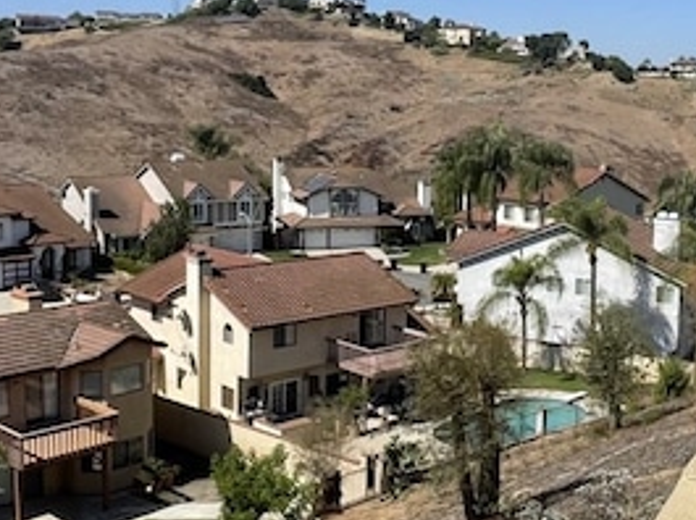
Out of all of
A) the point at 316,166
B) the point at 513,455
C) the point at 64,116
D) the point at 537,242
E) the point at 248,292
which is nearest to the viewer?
the point at 513,455

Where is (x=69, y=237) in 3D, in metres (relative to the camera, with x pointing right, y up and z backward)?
(-12.13, 1.04, -47.51)

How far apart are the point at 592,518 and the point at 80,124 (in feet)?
245

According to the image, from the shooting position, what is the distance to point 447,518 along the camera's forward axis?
17.5 meters

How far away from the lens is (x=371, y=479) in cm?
2201

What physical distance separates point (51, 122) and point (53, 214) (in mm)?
34100

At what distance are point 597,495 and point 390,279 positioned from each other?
19.5 m

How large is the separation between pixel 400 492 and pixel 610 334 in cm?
617

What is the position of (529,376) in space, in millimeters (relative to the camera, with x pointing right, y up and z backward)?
(5564, -3572, -31644)

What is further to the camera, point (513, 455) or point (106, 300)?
point (106, 300)

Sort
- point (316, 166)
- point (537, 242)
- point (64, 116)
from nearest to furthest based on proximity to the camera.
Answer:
point (537, 242), point (316, 166), point (64, 116)

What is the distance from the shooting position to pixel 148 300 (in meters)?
30.3

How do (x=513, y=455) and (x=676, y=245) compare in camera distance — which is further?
(x=676, y=245)

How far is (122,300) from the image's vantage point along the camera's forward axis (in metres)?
32.3

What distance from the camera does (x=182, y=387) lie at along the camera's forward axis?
29334 mm

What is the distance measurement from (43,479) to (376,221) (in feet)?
104

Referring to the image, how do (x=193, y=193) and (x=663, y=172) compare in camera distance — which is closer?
(x=193, y=193)

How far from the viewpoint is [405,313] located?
3071cm

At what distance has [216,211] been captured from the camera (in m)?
53.0

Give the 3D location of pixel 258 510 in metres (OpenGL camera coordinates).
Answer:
(-1.20, -3.46, -14.84)

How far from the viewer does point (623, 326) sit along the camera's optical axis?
25.0m

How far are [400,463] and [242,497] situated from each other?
7.82 meters

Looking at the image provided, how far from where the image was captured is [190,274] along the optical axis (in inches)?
1125
